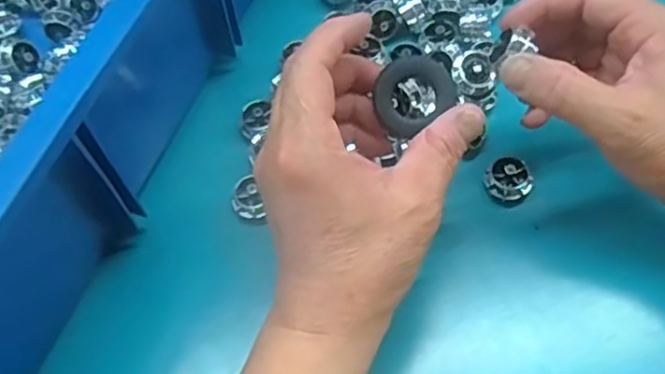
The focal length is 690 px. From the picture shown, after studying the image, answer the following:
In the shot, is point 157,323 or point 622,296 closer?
point 622,296

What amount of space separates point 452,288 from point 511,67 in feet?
0.379

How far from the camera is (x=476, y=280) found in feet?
1.154

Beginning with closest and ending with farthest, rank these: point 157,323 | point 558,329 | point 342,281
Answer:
point 342,281, point 558,329, point 157,323

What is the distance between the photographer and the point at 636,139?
0.287 m

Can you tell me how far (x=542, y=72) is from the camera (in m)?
0.298

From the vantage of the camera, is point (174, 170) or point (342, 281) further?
point (174, 170)

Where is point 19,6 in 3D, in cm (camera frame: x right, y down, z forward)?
(-20.1, -11.6, 45.3)

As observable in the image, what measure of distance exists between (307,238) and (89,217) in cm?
12.9

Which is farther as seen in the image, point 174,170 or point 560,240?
point 174,170

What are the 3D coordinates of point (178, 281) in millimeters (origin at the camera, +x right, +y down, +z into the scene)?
(-93, 58, 421)

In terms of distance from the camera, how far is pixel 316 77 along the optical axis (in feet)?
0.925

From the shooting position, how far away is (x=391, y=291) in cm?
28.0

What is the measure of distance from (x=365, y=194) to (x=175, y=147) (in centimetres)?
17.9

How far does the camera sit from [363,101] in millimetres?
327

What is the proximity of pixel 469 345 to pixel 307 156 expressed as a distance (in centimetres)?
13.6

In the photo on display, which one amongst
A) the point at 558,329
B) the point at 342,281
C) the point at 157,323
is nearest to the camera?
the point at 342,281

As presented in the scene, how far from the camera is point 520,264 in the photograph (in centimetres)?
35.2

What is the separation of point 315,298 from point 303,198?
4.1cm

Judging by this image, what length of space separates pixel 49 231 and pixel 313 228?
12.6 centimetres

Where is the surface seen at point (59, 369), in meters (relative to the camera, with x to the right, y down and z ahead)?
(-0.137, 0.092, 0.352)

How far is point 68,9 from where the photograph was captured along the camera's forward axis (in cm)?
43.5

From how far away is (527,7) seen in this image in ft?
1.063
